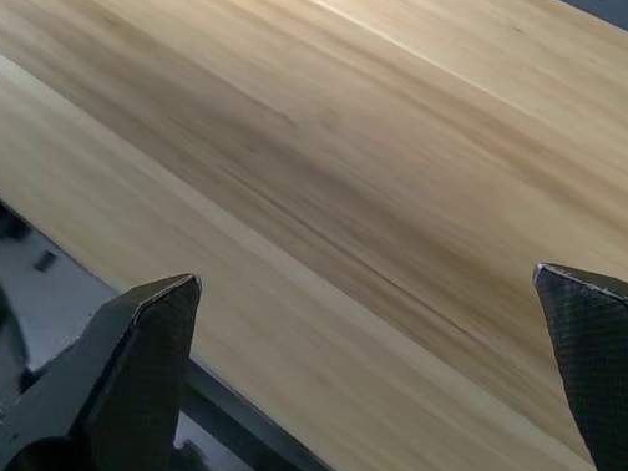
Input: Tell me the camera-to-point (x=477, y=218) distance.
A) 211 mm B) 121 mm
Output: A
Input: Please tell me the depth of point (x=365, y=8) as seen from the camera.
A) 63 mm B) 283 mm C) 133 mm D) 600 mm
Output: B
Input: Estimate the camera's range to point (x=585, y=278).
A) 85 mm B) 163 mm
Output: A
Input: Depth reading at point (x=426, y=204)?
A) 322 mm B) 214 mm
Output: B
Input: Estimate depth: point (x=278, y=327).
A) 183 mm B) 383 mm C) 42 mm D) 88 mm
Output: A
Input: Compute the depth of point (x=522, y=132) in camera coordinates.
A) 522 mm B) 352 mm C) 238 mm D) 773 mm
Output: C
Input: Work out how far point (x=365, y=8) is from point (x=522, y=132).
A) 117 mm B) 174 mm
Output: A
